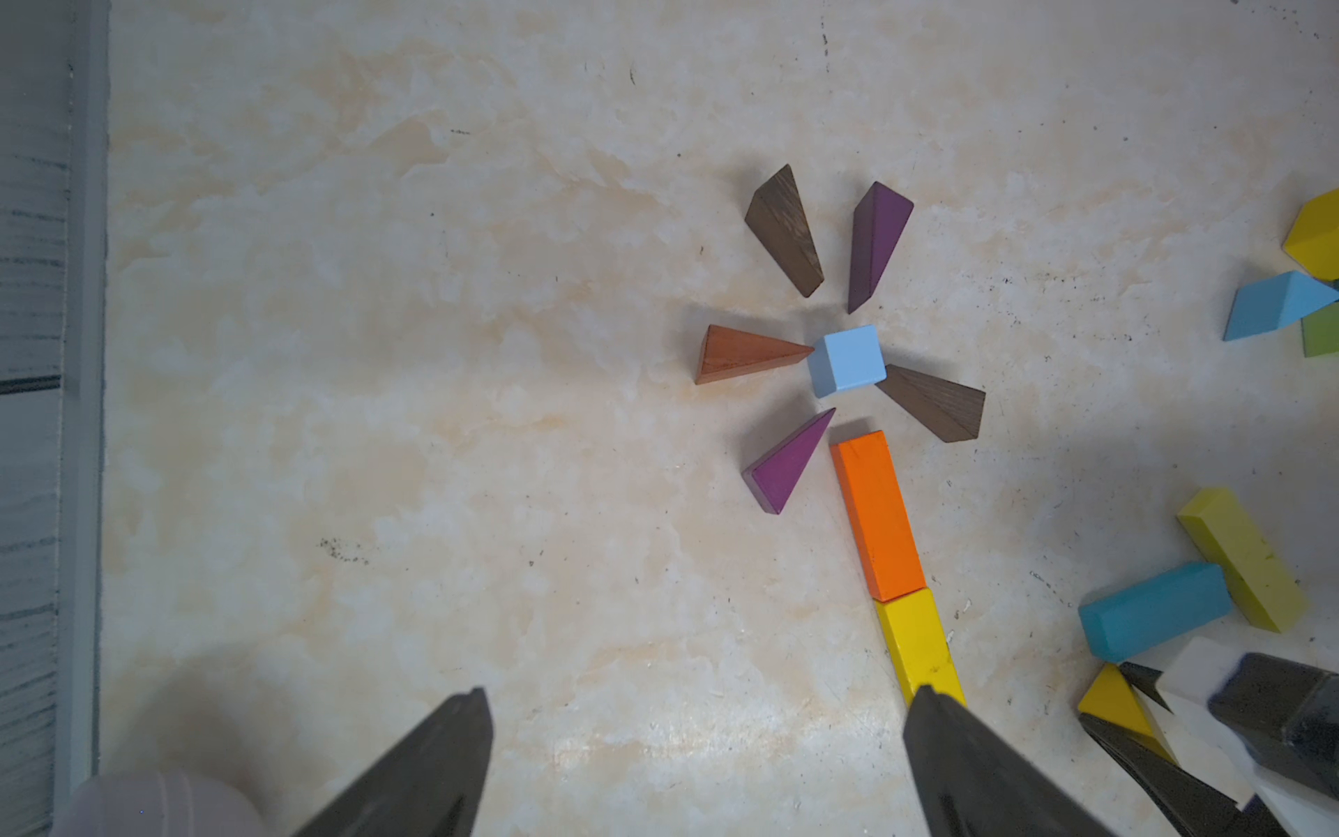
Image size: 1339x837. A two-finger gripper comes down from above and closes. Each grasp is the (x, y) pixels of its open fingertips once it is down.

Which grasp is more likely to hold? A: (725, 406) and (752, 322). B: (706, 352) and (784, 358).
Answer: A

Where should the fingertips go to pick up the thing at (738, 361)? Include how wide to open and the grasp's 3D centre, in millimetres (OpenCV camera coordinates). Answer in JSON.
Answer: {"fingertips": [[739, 319], [753, 392]], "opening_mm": 40, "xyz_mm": [35, -47, 270]}

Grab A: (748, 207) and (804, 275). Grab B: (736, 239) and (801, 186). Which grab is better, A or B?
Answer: B

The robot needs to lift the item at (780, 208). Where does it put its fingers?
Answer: [[736, 250], [815, 232]]

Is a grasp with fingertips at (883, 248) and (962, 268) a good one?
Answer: No

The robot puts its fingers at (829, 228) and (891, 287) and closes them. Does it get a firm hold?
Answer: Yes

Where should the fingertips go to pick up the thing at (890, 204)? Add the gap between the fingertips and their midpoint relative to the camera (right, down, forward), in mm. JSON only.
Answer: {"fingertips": [[837, 253], [902, 262]], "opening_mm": 41, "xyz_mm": [110, -104, 281]}

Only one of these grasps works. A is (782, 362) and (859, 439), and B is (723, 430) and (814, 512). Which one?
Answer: B

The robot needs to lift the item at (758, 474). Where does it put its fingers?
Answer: [[757, 428], [811, 475]]

